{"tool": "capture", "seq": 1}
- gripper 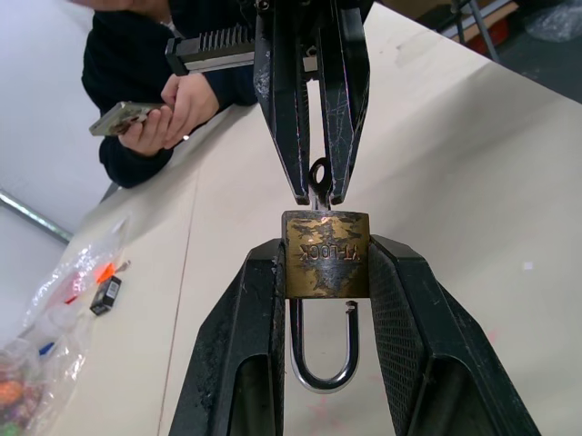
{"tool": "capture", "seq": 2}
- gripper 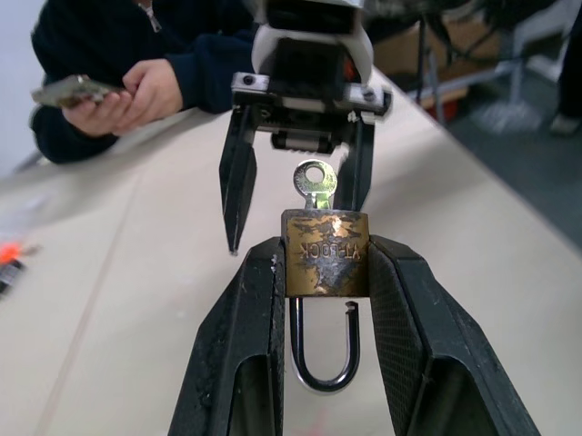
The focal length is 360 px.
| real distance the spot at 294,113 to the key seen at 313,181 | 0.061 m |
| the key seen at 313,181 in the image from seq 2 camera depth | 0.120 m |
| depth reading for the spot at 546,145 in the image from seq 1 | 0.227 m |
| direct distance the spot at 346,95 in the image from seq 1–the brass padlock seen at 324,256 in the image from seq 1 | 0.052 m |
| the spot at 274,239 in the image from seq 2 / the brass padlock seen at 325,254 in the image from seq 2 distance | 0.015 m |
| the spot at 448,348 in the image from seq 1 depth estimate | 0.059 m |
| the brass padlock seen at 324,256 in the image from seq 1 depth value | 0.100 m |
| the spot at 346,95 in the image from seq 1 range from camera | 0.113 m |
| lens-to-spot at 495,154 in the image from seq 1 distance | 0.248 m |
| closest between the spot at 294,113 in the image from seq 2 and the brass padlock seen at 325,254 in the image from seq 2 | the brass padlock seen at 325,254 in the image from seq 2 |
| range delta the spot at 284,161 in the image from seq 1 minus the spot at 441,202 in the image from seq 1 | -0.141 m |
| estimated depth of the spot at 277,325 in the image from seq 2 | 0.066 m |
